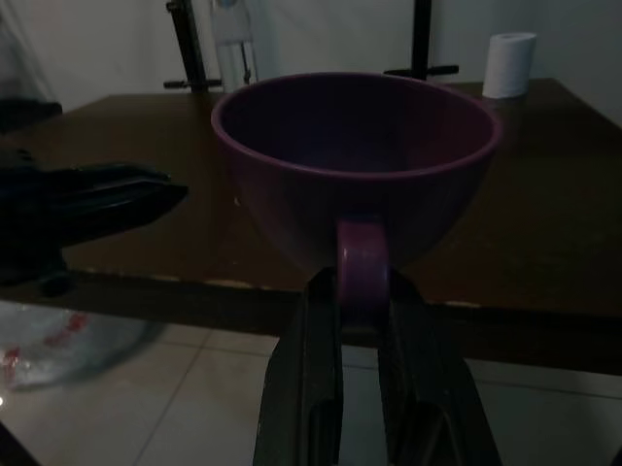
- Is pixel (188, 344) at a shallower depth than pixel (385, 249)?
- nope
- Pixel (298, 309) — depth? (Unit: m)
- 0.089 m
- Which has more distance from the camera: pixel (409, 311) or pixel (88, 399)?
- pixel (88, 399)
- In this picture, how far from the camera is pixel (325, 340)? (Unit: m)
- 0.078 m
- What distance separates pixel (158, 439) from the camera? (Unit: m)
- 0.806 m
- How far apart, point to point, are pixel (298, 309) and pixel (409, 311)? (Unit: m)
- 0.024 m
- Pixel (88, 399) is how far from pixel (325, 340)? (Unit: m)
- 1.011 m
